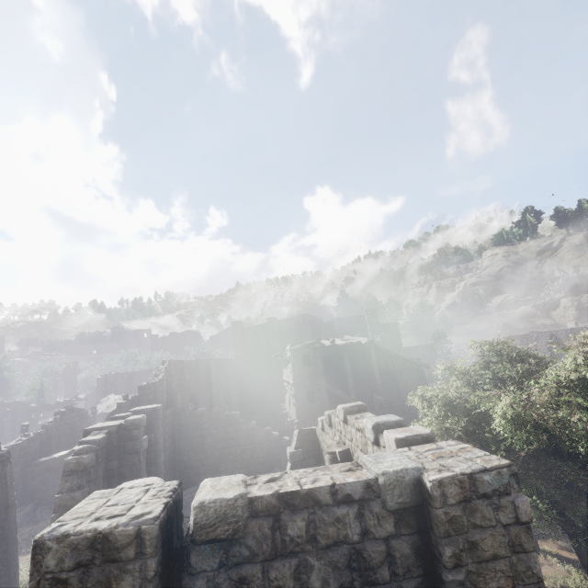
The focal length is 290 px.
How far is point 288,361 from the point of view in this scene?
2667 centimetres

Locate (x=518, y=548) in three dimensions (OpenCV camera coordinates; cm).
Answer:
(288, 325, 377)

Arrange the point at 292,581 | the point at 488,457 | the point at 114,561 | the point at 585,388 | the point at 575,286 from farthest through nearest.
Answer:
1. the point at 575,286
2. the point at 585,388
3. the point at 488,457
4. the point at 292,581
5. the point at 114,561

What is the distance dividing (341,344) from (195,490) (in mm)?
13701

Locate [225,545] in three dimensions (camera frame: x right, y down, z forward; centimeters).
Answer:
(-85, 314, 367)

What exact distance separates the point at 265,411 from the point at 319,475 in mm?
35968

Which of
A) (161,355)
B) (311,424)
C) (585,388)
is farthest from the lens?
(161,355)

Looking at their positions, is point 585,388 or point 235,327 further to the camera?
point 235,327

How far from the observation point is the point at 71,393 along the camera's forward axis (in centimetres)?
5550

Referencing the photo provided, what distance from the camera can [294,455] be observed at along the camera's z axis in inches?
515

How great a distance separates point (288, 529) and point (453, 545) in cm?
207

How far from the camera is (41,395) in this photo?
45375mm

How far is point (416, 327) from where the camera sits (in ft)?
247

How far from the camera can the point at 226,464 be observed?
20.9 meters

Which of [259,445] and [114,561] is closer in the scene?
[114,561]

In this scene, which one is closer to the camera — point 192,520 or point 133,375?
point 192,520

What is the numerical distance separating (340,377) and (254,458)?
375 inches

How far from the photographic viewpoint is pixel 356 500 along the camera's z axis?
3967mm

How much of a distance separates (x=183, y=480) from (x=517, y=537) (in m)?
21.9

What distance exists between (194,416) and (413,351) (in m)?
41.3

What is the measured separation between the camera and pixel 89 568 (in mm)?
3209

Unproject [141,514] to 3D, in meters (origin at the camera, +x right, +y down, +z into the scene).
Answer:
(-1.83, 2.65, 3.53)

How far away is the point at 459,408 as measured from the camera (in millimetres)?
9922
